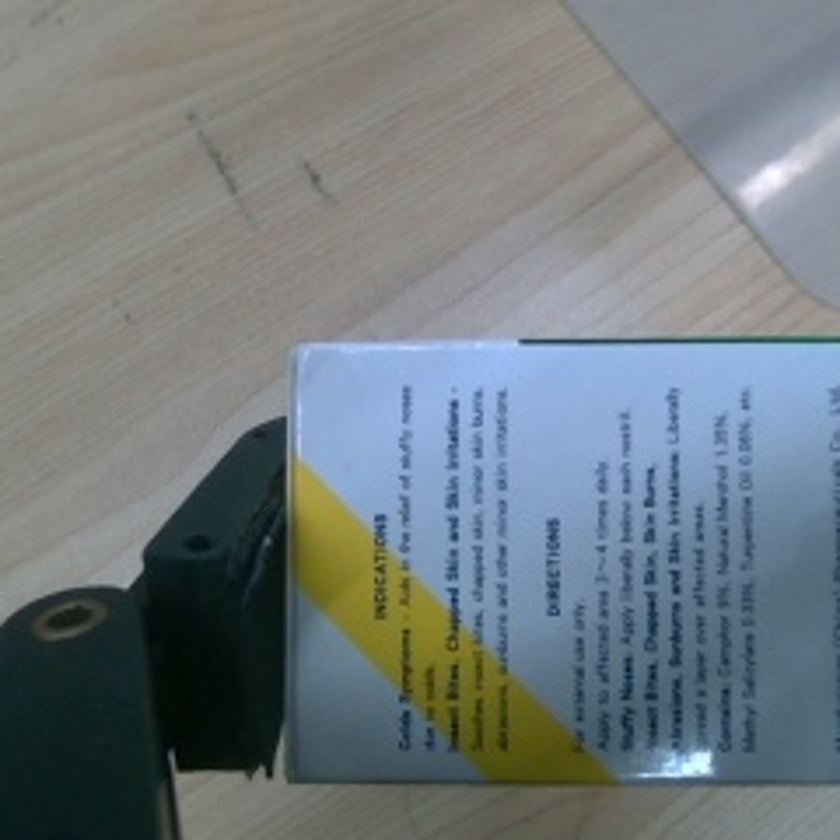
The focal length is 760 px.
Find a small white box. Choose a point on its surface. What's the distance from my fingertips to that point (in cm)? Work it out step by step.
Where the fingertips would meet: pixel (548, 470), depth: about 11.4 cm
Small white box: pixel (589, 509), depth: about 8.1 cm
Forward = object depth - fingertip depth = 8.1 - 11.4 = -3.3 cm
Right of the fingertips: about 0.2 cm
Down from the fingertips: about 0.2 cm
Straight-line distance = sqrt(forward^2 + right^2 + down^2) = sqrt((-3.3)^2 + 0.2^2 + 0.2^2) = 3.3 cm
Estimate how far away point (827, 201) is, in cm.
20.6
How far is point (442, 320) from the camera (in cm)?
20.3
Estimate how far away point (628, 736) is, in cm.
7.9
